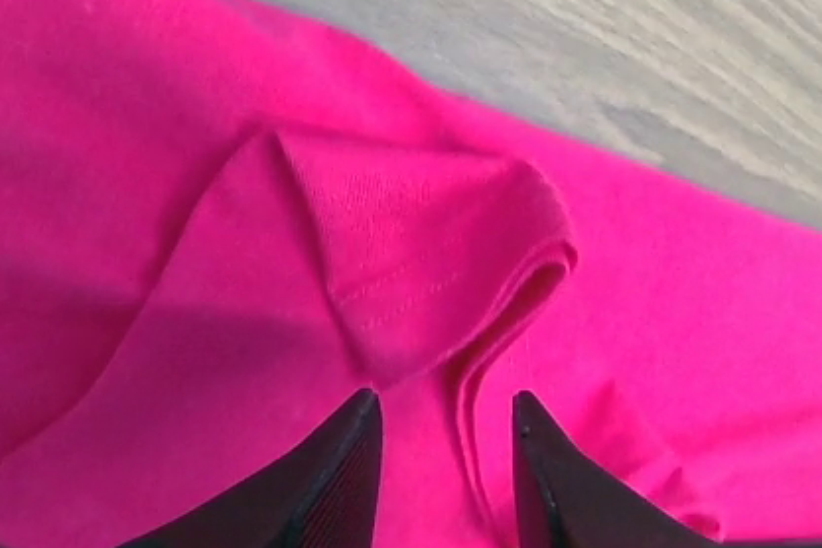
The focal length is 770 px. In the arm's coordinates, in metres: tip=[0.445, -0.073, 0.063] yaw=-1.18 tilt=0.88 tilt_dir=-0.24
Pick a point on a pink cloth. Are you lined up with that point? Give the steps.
Pink cloth: at (156, 213)
Going straight down, the gripper lands at: (368, 373)
Gap right in the image ≈ -0.041 m
Gap up in the image ≈ 0.037 m
Image right, in the arm's axes = (cos(yaw), sin(yaw)) = (cos(-1.18), sin(-1.18)) = (0.381, -0.925)
Image up, in the arm's axes = (-sin(yaw), cos(yaw)) = (0.925, 0.381)
Move = gap right · image right + gap up · image up = -0.041 · (0.381, -0.925) + 0.037 · (0.925, 0.381) = (0.019, 0.052) m
New position = tip + move = (0.445, -0.073) + (0.019, 0.052) = (0.464, -0.021) m
Length of the move = √(0.019² + 0.052²) = 0.055 m
Lined up (within 0.02 m)? 0.055 ≥ 0.02, so no
